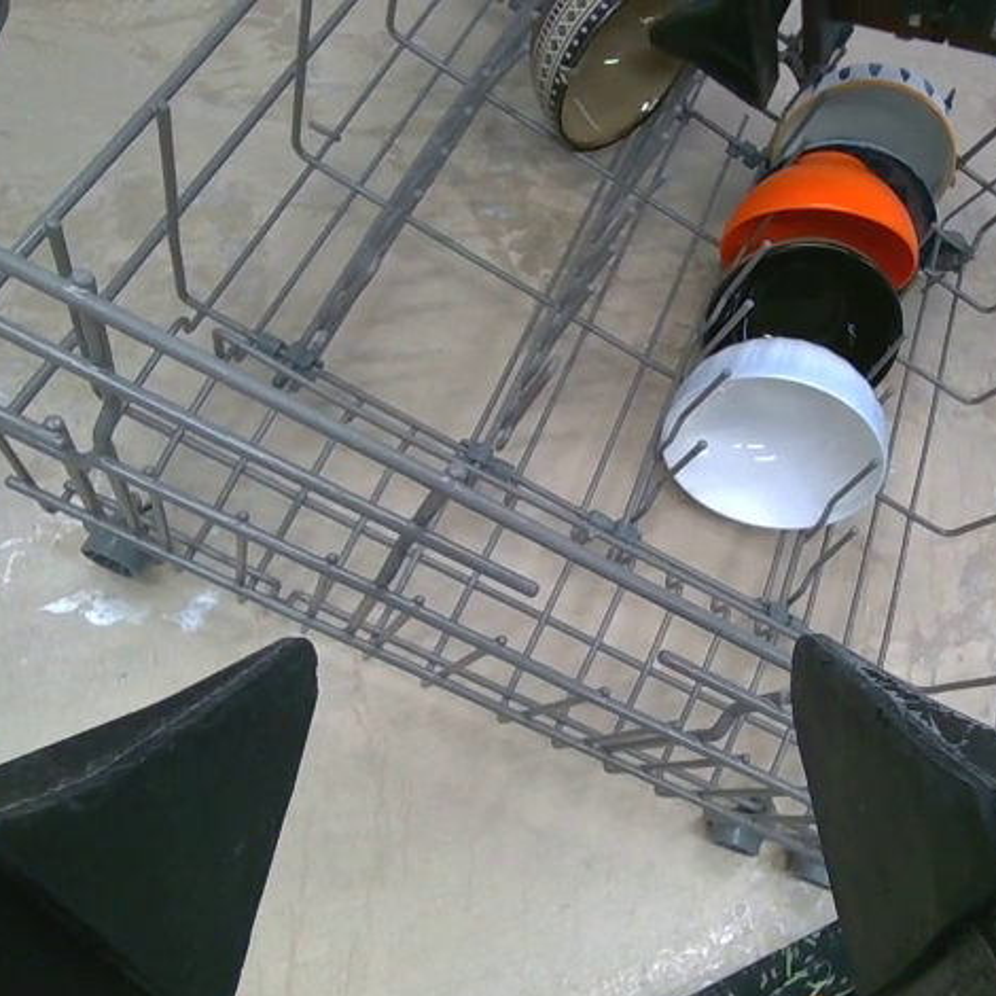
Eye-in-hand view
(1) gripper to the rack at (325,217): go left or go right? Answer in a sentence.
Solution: The side of the gripper that the rack at (325,217) is on is the left.
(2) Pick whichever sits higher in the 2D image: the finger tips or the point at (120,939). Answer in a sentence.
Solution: The finger tips are higher in the 2D image.
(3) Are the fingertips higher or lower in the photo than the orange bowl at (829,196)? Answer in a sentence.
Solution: The fingertips are lower in the photo.
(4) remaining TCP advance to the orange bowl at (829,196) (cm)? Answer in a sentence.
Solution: The forward distance from the fingertips along the approach axis to the orange bowl at (829,196) is 34.4 centimeters.
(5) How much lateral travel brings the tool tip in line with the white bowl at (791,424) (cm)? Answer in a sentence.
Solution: Seen from the wrist camera, the white bowl at (791,424) is offset from the fingertips by 11.6 centimeters to the right.
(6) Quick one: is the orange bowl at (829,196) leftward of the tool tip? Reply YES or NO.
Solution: NO
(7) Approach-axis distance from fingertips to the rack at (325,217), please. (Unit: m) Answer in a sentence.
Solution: The axial distance from the jaws to the rack at (325,217) is 0.364 meters.
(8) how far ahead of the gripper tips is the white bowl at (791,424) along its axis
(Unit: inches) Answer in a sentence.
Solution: Along the tool axis, the white bowl at (791,424) sits beyond the tool tip by 10.2 inches.
